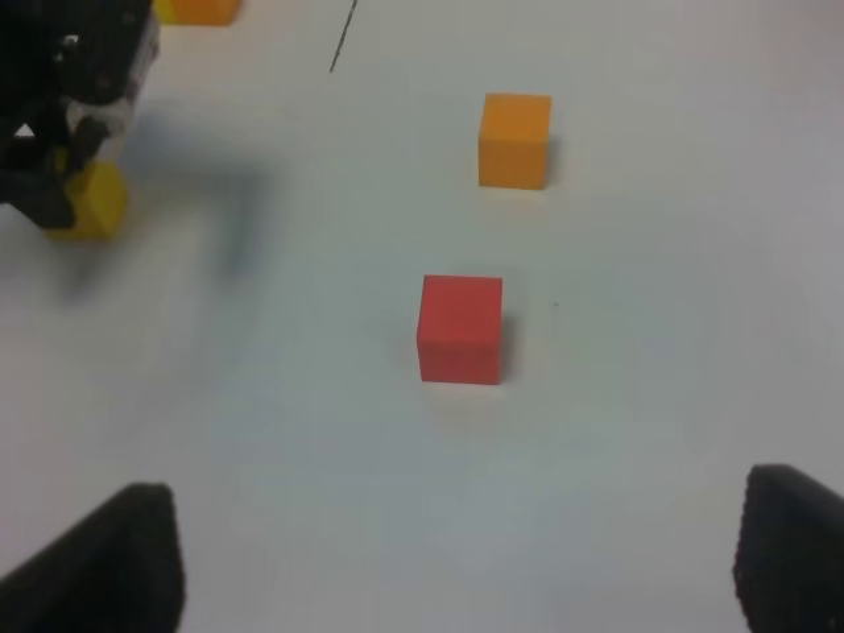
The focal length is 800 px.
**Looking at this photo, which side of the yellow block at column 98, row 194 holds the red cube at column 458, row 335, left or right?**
Right.

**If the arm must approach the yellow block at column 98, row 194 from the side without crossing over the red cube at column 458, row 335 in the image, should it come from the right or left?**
Left.

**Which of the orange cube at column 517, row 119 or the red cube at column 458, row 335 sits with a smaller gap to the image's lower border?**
The red cube.

